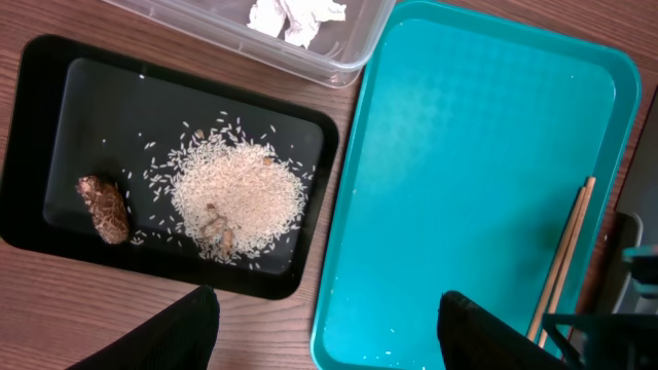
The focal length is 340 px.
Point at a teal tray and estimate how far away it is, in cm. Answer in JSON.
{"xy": [499, 101], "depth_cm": 36.0}
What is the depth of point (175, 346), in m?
0.070
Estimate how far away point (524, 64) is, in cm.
35.8
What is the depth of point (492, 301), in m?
0.396
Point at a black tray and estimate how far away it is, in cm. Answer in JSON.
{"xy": [97, 97], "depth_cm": 31.2}
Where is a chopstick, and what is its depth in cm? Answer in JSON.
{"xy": [586, 190], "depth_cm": 38.5}
